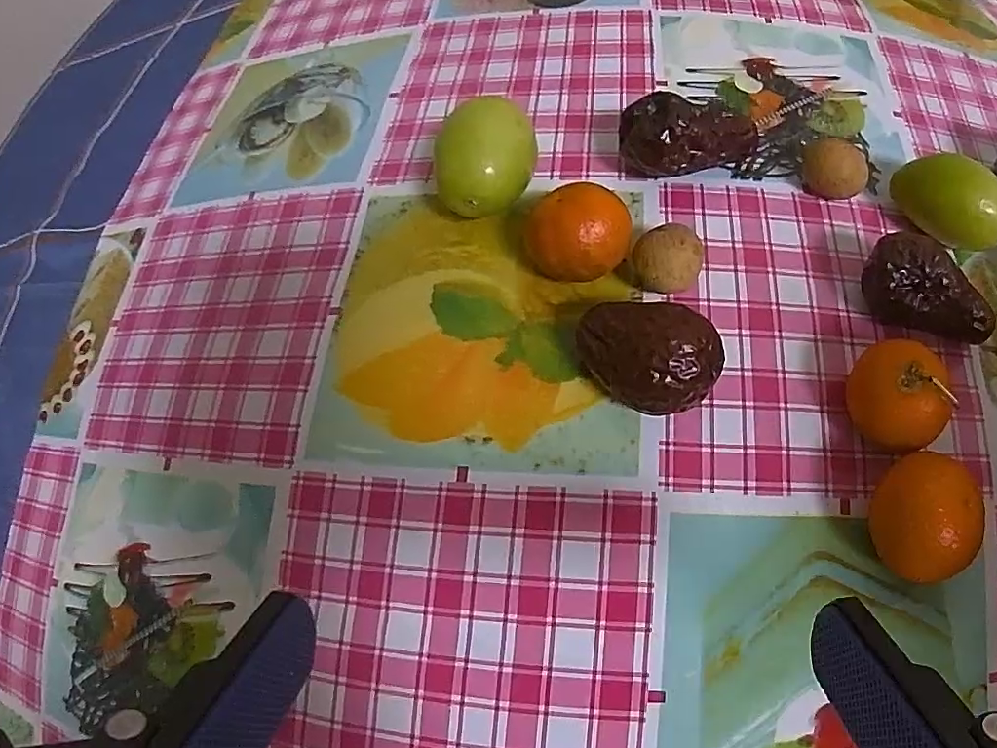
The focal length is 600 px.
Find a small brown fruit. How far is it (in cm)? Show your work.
Position in the image: (670, 255)
Edge pixels: (631, 258), (703, 258)
Apparent size = 703 - 631 = 72 px
True size ≈ 2.4 cm
Depth = focal length * true size / apparent size = 600 * 2.4 / 72 = 20.0 cm
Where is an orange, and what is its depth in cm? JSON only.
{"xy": [924, 516], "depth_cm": 14.4}
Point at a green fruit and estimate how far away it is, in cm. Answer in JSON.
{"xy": [945, 194], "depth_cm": 18.2}
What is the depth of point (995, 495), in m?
0.170
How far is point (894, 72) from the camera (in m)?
0.238
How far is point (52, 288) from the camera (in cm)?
24.6
